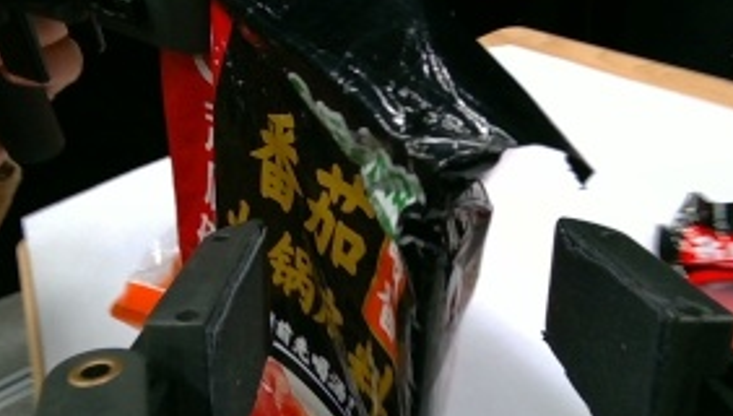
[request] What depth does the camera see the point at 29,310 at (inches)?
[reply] 15.5 in.
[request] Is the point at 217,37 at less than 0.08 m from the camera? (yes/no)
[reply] no
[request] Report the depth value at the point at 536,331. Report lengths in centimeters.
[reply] Maybe 29.7 cm.
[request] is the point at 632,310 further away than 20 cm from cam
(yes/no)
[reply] no
